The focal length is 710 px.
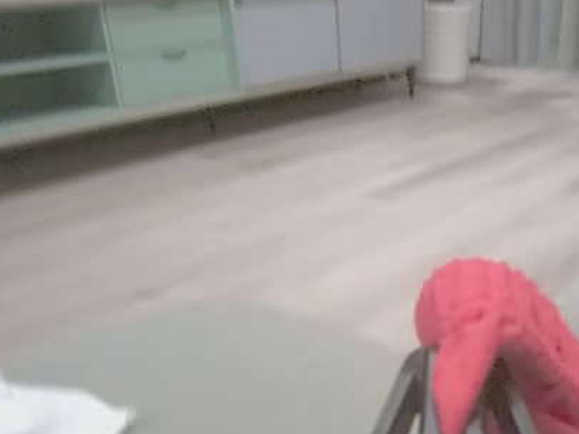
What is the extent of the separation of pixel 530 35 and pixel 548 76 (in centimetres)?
37.5

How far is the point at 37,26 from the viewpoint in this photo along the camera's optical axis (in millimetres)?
2157

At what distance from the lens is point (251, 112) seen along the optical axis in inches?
118.42

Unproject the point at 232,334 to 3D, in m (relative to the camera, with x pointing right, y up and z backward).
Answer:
(-0.037, -0.079, -0.489)

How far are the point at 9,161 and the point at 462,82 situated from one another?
6.719 ft

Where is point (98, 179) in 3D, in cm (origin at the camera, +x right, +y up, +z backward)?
(-53.6, 9.8, -224.2)

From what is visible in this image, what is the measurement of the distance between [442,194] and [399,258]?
18.19 inches

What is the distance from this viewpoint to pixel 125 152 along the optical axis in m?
2.520

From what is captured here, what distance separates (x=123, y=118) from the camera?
2.287m

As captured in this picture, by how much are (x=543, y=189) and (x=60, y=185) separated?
4.460 ft

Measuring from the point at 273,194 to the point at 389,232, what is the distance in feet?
1.460

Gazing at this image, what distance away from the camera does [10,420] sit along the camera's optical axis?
1.192ft

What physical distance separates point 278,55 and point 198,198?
85.7 cm

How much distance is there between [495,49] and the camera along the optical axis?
4.023 meters

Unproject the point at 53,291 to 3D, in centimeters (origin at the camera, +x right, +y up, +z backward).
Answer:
(-45.2, -15.2, -150.8)

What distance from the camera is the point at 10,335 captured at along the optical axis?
133.8cm

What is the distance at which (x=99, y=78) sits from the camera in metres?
2.265

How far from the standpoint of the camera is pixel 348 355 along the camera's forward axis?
1.478 feet
